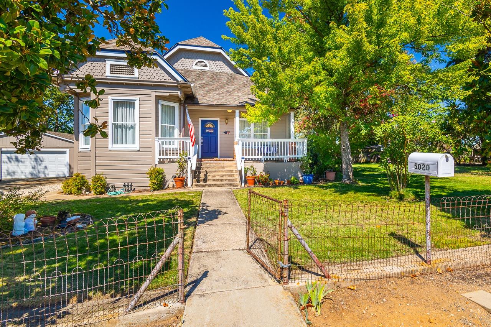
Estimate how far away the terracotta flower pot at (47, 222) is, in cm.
519.1
